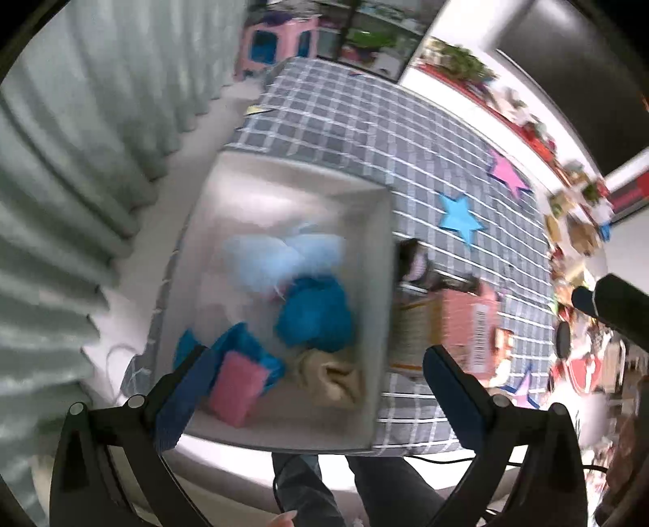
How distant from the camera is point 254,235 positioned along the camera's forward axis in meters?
0.305

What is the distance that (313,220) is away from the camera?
328mm

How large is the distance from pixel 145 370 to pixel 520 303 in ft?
2.157

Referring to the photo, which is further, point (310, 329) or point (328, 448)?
point (310, 329)

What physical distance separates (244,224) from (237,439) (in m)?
0.247

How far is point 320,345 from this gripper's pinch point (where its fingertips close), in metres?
0.133

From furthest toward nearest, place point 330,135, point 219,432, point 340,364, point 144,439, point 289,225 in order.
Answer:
point 330,135 → point 289,225 → point 340,364 → point 219,432 → point 144,439

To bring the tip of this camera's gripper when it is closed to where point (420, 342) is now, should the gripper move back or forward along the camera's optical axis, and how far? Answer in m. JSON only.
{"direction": "forward", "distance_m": 0.072}

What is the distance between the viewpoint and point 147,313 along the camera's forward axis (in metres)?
0.716

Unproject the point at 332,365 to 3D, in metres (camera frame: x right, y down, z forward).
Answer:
(0.014, 0.085, 0.228)

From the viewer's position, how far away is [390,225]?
0.253 metres

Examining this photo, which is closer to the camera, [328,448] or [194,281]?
[328,448]

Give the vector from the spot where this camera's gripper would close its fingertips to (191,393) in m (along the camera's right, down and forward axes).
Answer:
(-0.049, 0.011, -0.050)

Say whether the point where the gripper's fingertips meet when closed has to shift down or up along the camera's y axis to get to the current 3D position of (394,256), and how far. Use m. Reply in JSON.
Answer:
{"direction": "up", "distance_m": 0.055}

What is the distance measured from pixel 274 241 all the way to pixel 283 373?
142 millimetres

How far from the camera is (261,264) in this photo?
0.238 metres

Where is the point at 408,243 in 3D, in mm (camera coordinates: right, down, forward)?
(113, -41, 299)

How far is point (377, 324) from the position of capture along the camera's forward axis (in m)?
0.240

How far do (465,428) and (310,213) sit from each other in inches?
12.02

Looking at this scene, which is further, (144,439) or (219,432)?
(219,432)

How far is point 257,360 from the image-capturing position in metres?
0.238

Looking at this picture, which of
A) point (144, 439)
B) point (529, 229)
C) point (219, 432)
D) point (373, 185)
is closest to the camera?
point (144, 439)

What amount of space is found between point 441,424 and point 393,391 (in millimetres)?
110

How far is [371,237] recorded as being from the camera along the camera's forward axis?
0.306m

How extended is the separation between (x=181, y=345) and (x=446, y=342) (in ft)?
0.801

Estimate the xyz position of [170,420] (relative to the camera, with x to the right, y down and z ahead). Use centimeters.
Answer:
(-5.0, 4.9, 6.3)

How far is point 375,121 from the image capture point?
0.415 metres
